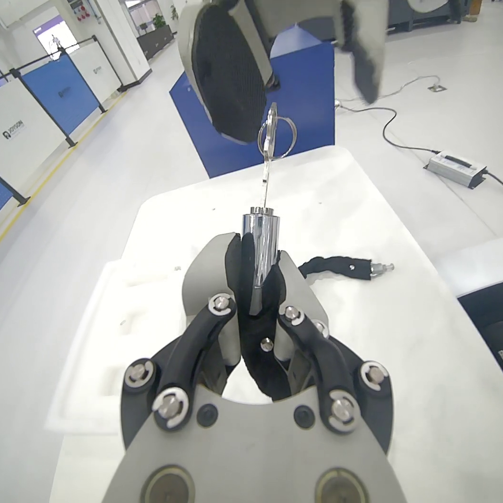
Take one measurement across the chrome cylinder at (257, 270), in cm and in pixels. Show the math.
Real size ≈ 5.4 cm
Edge pixels: (255, 314), (261, 207)
Size in the image = √((261 - 255)² + (314 - 207)²) = 107 px
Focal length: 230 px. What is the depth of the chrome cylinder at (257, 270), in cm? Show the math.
Depth = focal length · real size / size in the image = 230 · 5.4 / 107 = 11.6 cm
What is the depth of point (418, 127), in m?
1.57
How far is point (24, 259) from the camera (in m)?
1.80
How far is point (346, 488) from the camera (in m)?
0.04
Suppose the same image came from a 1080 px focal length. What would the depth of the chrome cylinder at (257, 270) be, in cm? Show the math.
Depth = focal length · real size / size in the image = 1080 · 5.4 / 107 = 54.5 cm
